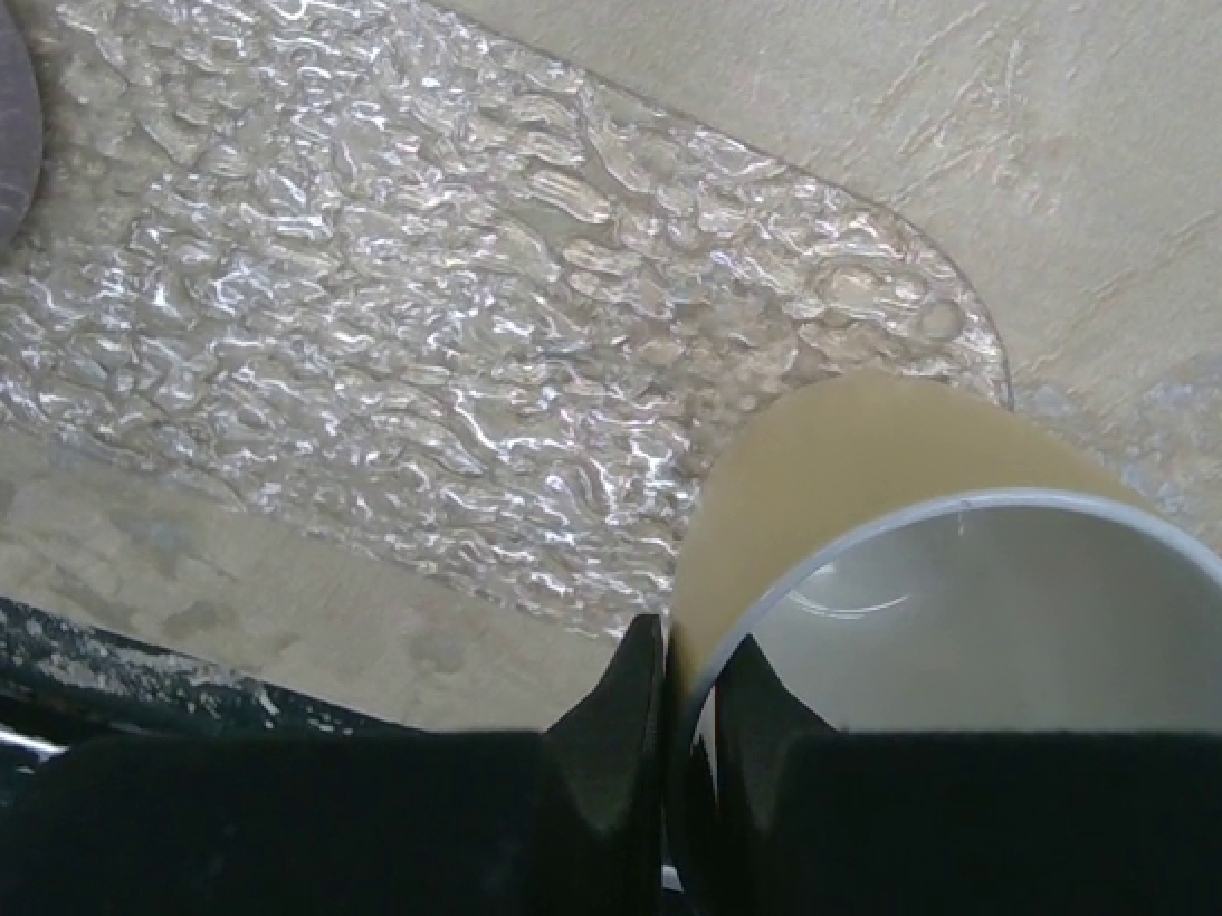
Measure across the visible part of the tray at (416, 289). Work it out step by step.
Real size ≈ 11.5 cm
Opposite edges: (278, 515), (456, 17)
Size in pixels = √((456 - 278)² + (515 - 17)²) = 529 px
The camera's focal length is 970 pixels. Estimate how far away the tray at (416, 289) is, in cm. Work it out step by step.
Distance = focal length × real size / size in pixels = 970 × 11.5 / 529 = 21.1 cm
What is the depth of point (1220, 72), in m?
0.200
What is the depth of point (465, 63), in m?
0.191
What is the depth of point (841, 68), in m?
0.195
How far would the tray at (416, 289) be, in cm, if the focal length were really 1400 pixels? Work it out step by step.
Distance = focal length × real size / size in pixels = 1400 × 11.5 / 529 = 30.4 cm
